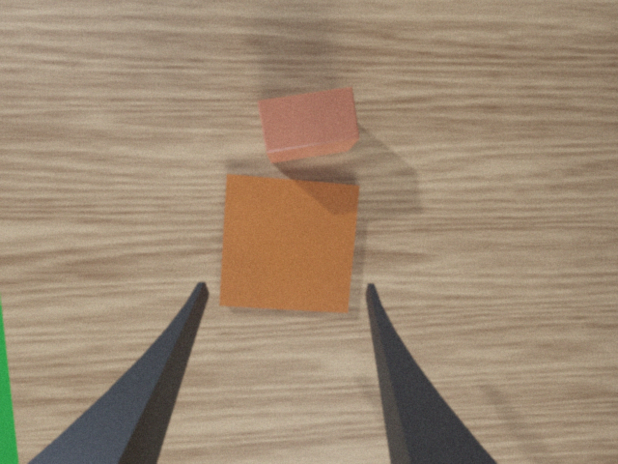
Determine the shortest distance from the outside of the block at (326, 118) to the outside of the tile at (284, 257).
Approximately 8 millimetres
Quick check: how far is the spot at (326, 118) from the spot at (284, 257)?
Approximately 75 millimetres
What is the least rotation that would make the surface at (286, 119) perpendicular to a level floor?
Approximately 90 degrees
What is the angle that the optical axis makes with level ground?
Approximately 84 degrees
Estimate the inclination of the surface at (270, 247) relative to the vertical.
Approximately 90 degrees
